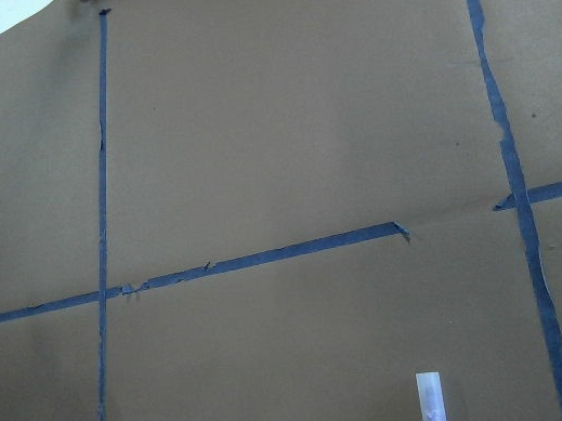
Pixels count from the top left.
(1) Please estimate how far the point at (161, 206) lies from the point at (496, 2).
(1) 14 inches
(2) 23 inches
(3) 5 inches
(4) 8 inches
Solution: 1
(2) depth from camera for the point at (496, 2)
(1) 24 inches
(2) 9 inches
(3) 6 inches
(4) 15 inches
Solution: 4
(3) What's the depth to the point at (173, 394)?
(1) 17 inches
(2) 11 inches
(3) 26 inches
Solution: 1
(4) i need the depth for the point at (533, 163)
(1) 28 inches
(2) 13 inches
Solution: 2
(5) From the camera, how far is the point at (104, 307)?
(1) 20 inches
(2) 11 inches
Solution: 1
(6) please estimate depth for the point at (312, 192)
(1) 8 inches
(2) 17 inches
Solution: 2
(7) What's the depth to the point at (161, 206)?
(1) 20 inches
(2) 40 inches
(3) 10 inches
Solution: 1
